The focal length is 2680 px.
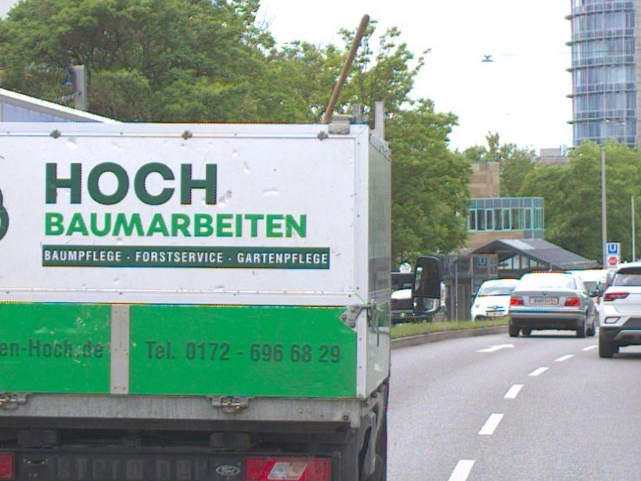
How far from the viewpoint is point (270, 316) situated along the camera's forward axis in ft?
36.8

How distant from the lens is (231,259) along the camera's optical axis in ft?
36.8

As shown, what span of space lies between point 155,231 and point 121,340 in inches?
18.7

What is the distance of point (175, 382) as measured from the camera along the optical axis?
11.2 metres

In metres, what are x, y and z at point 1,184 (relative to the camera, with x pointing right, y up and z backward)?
(-1.34, 0.23, -11.25)

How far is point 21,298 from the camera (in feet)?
37.0

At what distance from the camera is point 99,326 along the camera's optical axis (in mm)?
11237

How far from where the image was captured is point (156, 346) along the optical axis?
36.8 ft

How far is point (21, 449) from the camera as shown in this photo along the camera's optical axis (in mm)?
11715

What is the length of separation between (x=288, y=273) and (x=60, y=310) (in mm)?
971

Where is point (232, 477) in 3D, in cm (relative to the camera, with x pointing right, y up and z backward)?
(-38, -102, -1158)

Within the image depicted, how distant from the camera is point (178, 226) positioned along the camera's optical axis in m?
11.2

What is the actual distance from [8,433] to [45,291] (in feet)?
2.16

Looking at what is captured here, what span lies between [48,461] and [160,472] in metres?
0.52

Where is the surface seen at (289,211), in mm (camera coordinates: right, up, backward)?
(-126, 120, -11173)

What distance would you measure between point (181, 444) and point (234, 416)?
0.51 metres

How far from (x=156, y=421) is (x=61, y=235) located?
0.87 meters

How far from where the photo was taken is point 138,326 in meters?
11.2
